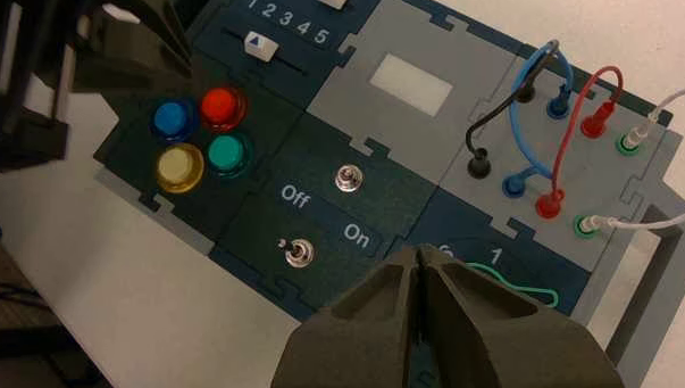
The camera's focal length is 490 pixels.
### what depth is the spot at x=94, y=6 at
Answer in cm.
Approx. 21 centimetres.

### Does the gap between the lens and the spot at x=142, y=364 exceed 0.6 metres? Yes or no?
No.

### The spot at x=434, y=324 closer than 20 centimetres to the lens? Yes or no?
Yes.

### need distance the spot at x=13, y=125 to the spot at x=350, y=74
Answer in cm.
Approx. 19 centimetres.

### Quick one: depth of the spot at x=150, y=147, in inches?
Approx. 13 inches.

